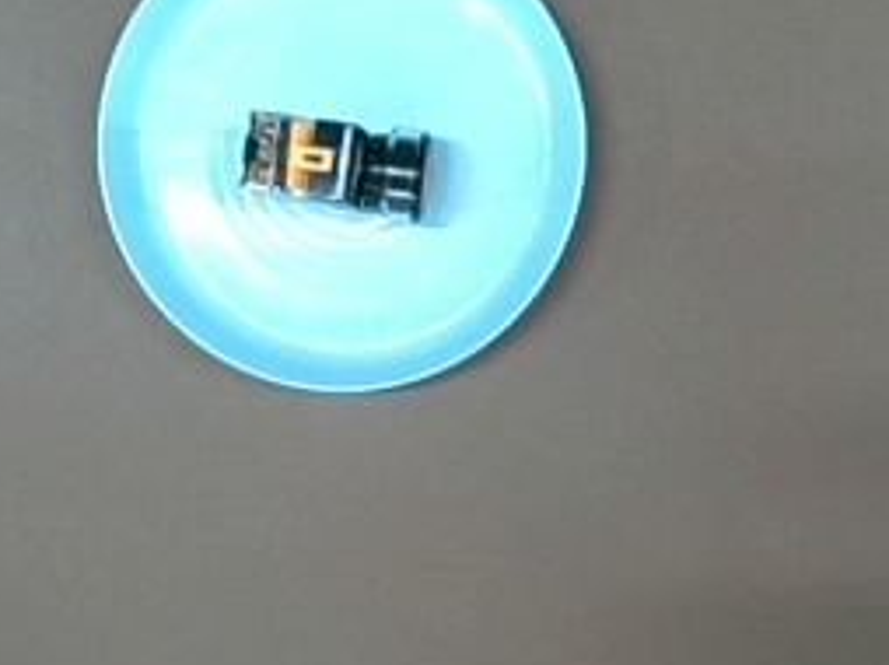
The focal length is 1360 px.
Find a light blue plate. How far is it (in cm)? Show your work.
Pixel: (362, 12)
Opposite edges: (99, 145), (586, 145)
Apparent size = 586 - 99 = 487 px
Physical size: about 18.5 cm
Distance = focal length * physical size / apparent size = 1360 * 18.5 / 487 = 51.7 cm
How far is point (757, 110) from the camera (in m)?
0.528
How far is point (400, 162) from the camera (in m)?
0.498
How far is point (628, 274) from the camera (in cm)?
53.3
